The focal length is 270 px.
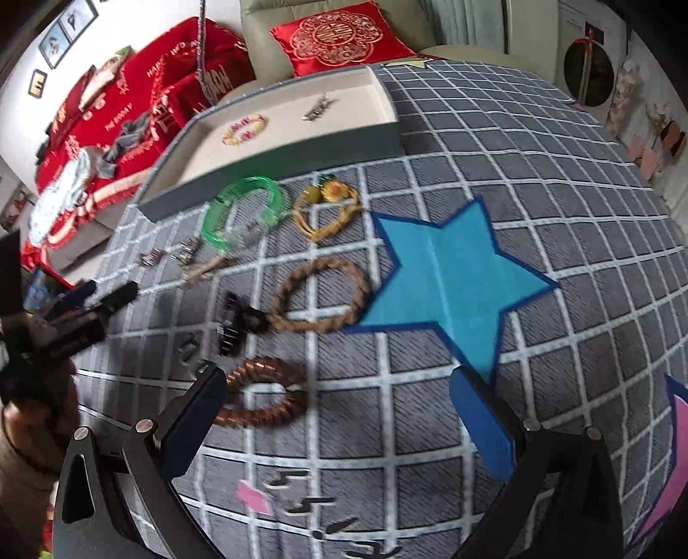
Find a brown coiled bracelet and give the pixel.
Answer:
(262, 391)

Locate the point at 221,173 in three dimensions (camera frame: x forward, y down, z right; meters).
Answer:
(0.206, -0.110, -0.105)

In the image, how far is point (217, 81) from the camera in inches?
30.67

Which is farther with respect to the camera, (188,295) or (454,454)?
(188,295)

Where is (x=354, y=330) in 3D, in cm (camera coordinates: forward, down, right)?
(14.6, 2.1, 1.0)

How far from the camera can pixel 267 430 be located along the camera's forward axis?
13.1cm

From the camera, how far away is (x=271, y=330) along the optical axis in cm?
15.7

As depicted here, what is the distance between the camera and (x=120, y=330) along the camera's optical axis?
0.20m

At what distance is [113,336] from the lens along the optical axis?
197 mm

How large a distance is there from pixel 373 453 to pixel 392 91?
38.9cm

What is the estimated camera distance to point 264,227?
0.19 m

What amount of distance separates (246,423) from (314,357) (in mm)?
55

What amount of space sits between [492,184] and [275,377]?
20.5cm

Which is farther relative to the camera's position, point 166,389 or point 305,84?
point 305,84

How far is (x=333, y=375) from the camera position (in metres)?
0.14

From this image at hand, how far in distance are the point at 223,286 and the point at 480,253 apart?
7.01 inches

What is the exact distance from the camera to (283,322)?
0.15 m

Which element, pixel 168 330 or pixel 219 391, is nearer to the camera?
pixel 219 391
